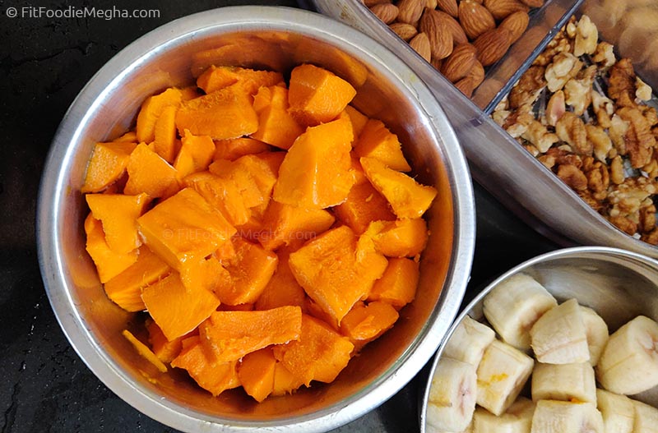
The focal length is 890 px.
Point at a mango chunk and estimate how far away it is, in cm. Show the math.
Location: (249, 331)
Opposite edges: (201, 340), (301, 320)
Apparent size = √((301 - 201)² + (340 - 320)²) = 102 px
Actual size ≈ 4.0 cm
Depth = focal length × actual size / apparent size = 890 × 4.0 / 102 = 34.9 cm
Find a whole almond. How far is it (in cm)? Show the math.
Location: (436, 34)
Opposite edges: (426, 8), (446, 57)
Apparent size = √((446 - 426)² + (57 - 8)²) = 53 px
Actual size ≈ 2.4 cm
Depth = focal length × actual size / apparent size = 890 × 2.4 / 53 = 40.3 cm
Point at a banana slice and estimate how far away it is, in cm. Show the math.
Location: (516, 308)
Opposite edges: (502, 338), (532, 278)
Apparent size = √((532 - 502)² + (338 - 278)²) = 67 px
Actual size ≈ 3.1 cm
Depth = focal length × actual size / apparent size = 890 × 3.1 / 67 = 41.2 cm
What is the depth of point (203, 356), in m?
0.352
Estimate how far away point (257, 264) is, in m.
0.353
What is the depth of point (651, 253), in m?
0.390
